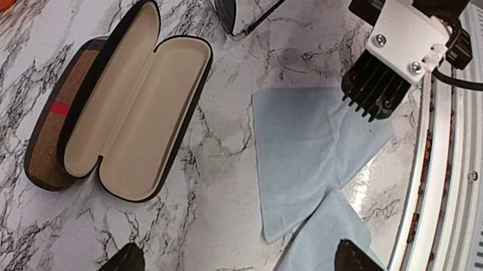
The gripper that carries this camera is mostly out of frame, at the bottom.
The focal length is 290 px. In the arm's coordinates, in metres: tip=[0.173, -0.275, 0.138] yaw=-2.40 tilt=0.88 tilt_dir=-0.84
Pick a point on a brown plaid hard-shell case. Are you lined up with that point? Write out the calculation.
Brown plaid hard-shell case: pixel (128, 106)
Going straight down, the gripper lands at: (239, 247)
Offset right in the picture ≈ -0.096 m
Offset up in the picture ≈ 0.117 m
Picture right, in the arm's axes = (cos(yaw), sin(yaw)) = (cos(-2.40), sin(-2.40)) = (-0.737, -0.675)
Picture up, in the arm's axes = (-sin(yaw), cos(yaw)) = (0.675, -0.737)
Move = offset right × picture right + offset up × picture up = -0.096 × (-0.737, -0.675) + 0.117 × (0.675, -0.737) = (0.150, -0.021) m
Target = tip + move = (0.173, -0.275) + (0.150, -0.021) = (0.323, -0.296) m
Distance to move = √(0.150² + (-0.021)²) = 0.151 m
Lined up (within 0.02 m)? 0.151 ≥ 0.02, so no
